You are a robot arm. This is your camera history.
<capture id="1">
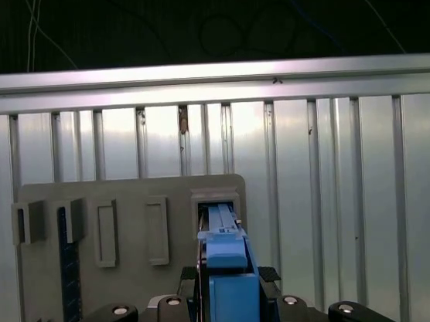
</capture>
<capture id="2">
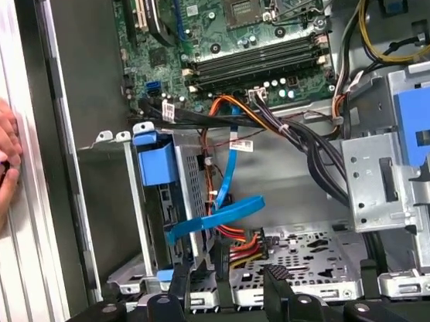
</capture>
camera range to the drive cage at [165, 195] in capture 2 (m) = 0.24
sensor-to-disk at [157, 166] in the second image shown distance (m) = 0.23
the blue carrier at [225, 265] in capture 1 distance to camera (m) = 0.13
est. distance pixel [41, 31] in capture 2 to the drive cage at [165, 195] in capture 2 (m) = 0.16
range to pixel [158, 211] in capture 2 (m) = 0.24
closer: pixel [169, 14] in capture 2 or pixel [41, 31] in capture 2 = pixel [41, 31] in capture 2
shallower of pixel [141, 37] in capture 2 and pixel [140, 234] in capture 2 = pixel [140, 234] in capture 2
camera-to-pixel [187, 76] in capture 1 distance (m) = 0.28
